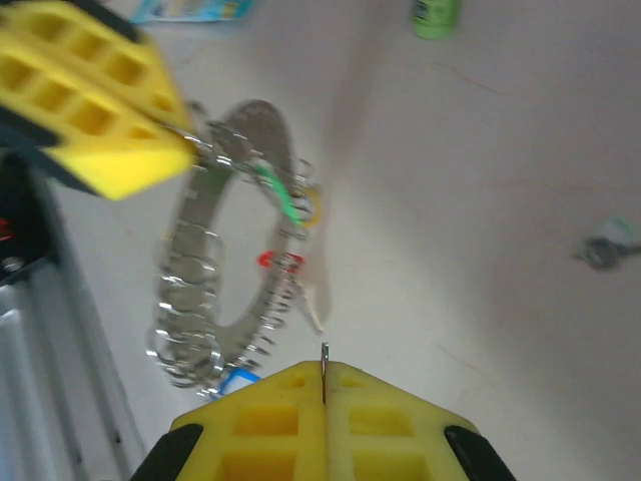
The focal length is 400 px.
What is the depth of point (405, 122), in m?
0.378
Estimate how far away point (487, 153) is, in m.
0.350
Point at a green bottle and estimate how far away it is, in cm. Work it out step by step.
Position in the image: (435, 19)
Endpoints: (413, 19), (457, 19)
Span in the image = 457 - 413 = 44 px
Physical span ≈ 4.5 cm
Depth = focal length × physical span / span in the image = 400 × 4.5 / 44 = 40.9 cm
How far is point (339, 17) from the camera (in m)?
0.464
